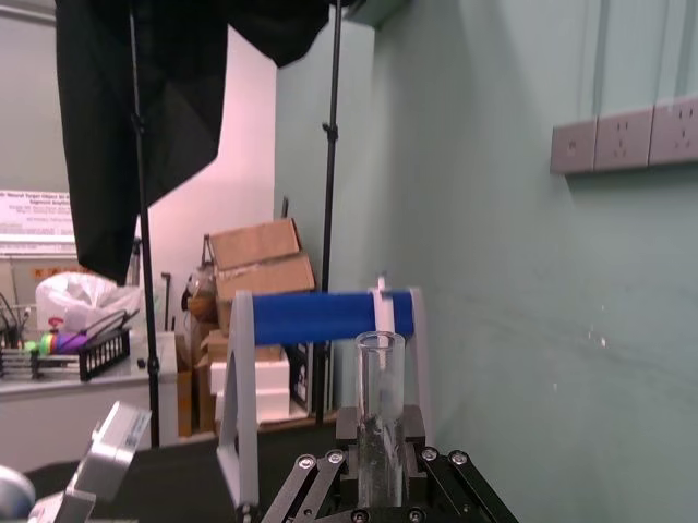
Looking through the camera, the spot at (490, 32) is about 1.0 m away.
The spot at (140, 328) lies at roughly 1.3 m from the camera.
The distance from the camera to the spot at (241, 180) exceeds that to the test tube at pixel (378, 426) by 2.4 m.
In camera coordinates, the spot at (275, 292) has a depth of 1.8 m.
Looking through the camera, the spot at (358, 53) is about 1.6 m away.
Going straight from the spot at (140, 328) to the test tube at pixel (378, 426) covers 1.3 m.
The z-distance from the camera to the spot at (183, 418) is 2.0 m.
